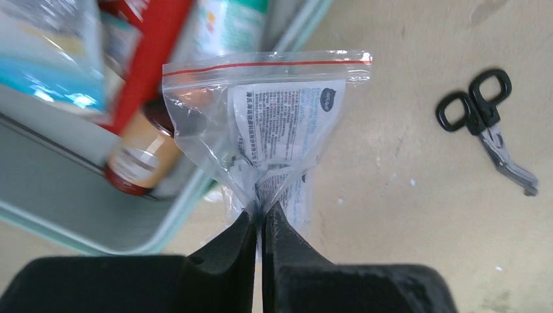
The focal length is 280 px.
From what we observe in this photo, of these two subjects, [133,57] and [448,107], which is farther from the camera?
[448,107]

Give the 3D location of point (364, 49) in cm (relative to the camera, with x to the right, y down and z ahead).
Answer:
(6.7, -8.7, 22.3)

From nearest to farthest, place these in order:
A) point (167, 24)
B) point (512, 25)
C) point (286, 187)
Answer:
1. point (286, 187)
2. point (167, 24)
3. point (512, 25)

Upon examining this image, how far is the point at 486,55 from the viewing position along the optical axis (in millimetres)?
227

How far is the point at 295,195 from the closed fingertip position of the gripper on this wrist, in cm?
1.7

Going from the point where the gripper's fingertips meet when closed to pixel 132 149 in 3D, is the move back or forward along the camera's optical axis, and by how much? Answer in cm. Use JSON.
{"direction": "forward", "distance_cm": 4.7}

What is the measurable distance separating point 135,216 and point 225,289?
0.703ft

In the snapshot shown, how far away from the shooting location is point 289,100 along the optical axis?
4.74 inches

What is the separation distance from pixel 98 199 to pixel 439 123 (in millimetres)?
294

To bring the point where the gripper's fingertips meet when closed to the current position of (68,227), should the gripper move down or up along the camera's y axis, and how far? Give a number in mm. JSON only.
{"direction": "down", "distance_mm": 21}

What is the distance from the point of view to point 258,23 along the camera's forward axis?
0.567 feet

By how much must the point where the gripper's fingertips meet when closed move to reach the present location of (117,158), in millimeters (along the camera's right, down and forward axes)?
(-109, -25, 51)

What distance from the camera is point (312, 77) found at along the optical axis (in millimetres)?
117

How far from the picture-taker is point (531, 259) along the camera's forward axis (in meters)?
0.313

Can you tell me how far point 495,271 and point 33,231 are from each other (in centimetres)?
43.9

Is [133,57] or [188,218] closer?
[133,57]

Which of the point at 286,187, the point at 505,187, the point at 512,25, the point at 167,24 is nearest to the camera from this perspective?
the point at 286,187

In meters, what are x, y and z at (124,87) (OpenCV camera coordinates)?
(-0.117, -0.054, 0.207)

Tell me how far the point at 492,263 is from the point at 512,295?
0.216 ft

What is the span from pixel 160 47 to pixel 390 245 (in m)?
0.285

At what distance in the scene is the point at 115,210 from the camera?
22.1 centimetres

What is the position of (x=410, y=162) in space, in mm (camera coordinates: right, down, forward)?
(122, 3, 262)

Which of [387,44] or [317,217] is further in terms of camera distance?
[317,217]

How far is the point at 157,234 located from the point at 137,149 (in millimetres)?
60

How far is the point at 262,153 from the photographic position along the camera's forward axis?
0.133m

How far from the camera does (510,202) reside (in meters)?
0.283

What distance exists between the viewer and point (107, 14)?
7.11 inches
